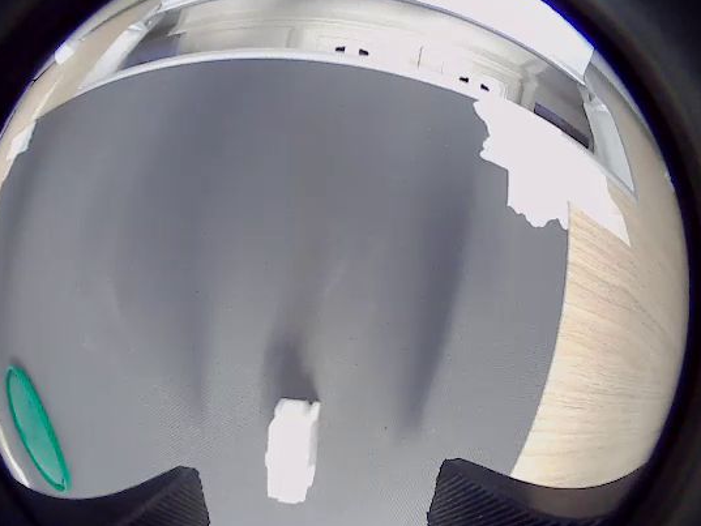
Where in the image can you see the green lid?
(35, 428)

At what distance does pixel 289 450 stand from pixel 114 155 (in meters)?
0.126

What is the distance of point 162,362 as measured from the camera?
101mm

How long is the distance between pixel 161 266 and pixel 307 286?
4.8 cm

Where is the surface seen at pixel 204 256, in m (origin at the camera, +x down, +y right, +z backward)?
(-0.003, -0.044, -0.105)

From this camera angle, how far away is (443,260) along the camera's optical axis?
0.106 m

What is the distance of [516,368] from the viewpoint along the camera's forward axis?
0.102 meters

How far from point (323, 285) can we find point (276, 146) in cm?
4.6

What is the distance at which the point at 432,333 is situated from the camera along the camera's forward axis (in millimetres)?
103

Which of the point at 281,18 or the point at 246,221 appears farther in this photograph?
the point at 281,18

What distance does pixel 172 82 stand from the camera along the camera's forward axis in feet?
0.376

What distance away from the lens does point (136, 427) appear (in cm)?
9.8

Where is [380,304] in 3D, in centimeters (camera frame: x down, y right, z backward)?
(1.2, 0.8, -10.4)

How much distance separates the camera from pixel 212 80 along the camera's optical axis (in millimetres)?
114

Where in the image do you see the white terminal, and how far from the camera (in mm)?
(294,450), 78 mm

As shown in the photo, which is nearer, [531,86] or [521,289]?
[521,289]

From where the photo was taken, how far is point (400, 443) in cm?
9.9

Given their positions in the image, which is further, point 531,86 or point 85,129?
point 531,86
